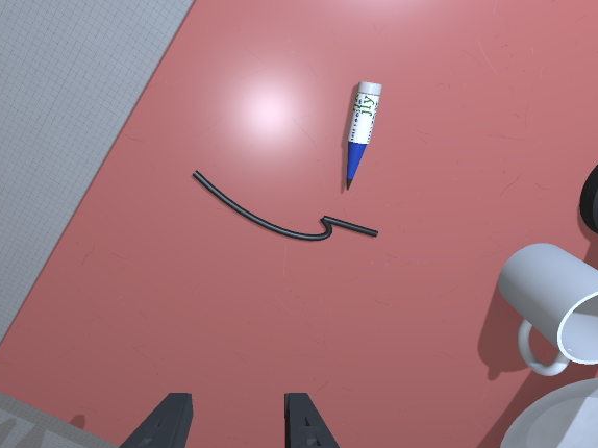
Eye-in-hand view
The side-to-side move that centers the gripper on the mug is 23.2 cm to the right.
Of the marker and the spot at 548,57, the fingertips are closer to the marker.
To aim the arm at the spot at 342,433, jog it 8.3 cm to the right and 30.5 cm down.
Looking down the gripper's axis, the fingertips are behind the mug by 23.4 cm.
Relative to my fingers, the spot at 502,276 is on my right.
